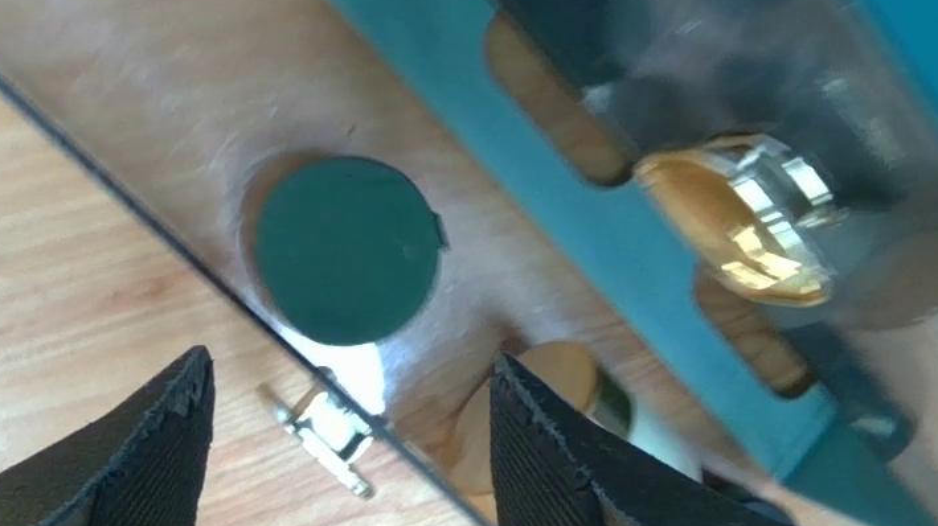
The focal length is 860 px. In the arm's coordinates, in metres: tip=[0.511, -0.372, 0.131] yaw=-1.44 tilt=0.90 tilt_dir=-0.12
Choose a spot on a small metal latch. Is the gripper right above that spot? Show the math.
Small metal latch: at (331, 438)
Spot straight below the gripper: (241, 321)
Offset right in the picture ≈ 0.027 m
Offset up in the picture ≈ -0.036 m
Picture right, in the arm's axes = (cos(yaw), sin(yaw)) = (cos(-1.44), sin(-1.44)) = (0.130, -0.991)
Picture up, in the arm's axes = (-sin(yaw), cos(yaw)) = (0.991, 0.130)
Move = offset right · picture right + offset up · picture up = 0.027 · (0.130, -0.991) + (-0.036) · (0.991, 0.130) = (-0.032, -0.031) m
Target = tip + move = (0.511, -0.372) + (-0.032, -0.031) = (0.479, -0.403) m
Length of the move = √((-0.032)² + (-0.031)²) = 0.045 m
Lined up (within 0.02 m)? 0.045 ≥ 0.02, so no
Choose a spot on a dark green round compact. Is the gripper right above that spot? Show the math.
Dark green round compact: at (345, 250)
Spot straight below the gripper: (241, 321)
Offset right in the picture ≈ 0.030 m
Offset up in the picture ≈ 0.021 m
Picture right, in the arm's axes = (cos(yaw), sin(yaw)) = (cos(-1.44), sin(-1.44)) = (0.130, -0.991)
Picture up, in the arm's axes = (-sin(yaw), cos(yaw)) = (0.991, 0.130)
Move = offset right · picture right + offset up · picture up = 0.030 · (0.130, -0.991) + 0.021 · (0.991, 0.130) = (0.025, -0.027) m
Target = tip + move = (0.511, -0.372) + (0.025, -0.027) = (0.536, -0.399) m
Length of the move = √(0.025² + (-0.027)²) = 0.037 m
Lined up (within 0.02 m)? 0.037 ≥ 0.02, so no
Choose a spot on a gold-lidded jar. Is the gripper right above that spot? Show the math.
Gold-lidded jar: at (738, 217)
Spot straight below the gripper: (241, 321)
Offset right in the picture ≈ 0.063 m
Offset up in the picture ≈ 0.027 m
Picture right, in the arm's axes = (cos(yaw), sin(yaw)) = (cos(-1.44), sin(-1.44)) = (0.130, -0.991)
Picture up, in the arm's axes = (-sin(yaw), cos(yaw)) = (0.991, 0.130)
Move = offset right · picture right + offset up · picture up = 0.063 · (0.130, -0.991) + 0.027 · (0.991, 0.130) = (0.035, -0.059) m
Target = tip + move = (0.511, -0.372) + (0.035, -0.059) = (0.546, -0.431) m
Length of the move = √(0.035² + (-0.059)²) = 0.069 m
Lined up (within 0.02 m)? 0.069 ≥ 0.02, so no
